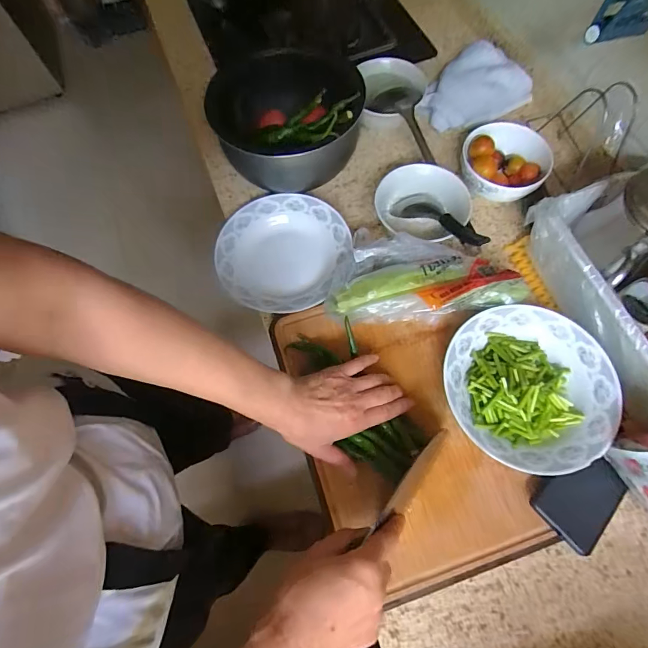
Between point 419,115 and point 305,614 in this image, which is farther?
point 419,115

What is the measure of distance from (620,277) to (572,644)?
1.315 feet

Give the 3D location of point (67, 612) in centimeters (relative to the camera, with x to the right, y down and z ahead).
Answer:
(-15.6, 17.5, 24.0)

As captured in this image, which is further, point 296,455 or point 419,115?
point 296,455

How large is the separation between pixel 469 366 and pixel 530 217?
21.3 centimetres

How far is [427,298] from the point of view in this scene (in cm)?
47.6

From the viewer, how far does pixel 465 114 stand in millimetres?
642

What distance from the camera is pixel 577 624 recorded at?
42.2 cm

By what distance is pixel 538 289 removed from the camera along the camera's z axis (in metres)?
0.562

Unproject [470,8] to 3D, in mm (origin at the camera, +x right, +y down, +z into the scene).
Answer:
(346, -746, 934)

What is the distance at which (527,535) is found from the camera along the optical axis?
44.0cm

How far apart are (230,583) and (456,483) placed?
23.67 inches

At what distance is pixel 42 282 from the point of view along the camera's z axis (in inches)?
10.52

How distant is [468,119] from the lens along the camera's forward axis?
0.647m

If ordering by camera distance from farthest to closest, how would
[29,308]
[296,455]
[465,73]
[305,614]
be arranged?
[296,455]
[465,73]
[305,614]
[29,308]

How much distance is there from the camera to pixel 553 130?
2.108 ft

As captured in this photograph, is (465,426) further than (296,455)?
No

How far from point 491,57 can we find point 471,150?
0.195 m

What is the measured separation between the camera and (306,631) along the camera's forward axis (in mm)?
303

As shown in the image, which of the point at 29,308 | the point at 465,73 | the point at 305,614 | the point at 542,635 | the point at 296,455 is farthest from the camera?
the point at 296,455

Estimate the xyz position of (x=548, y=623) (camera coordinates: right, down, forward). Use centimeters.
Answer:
(24.1, 32.0, 42.2)

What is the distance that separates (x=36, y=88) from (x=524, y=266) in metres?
1.856

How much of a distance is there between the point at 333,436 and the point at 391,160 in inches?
18.40
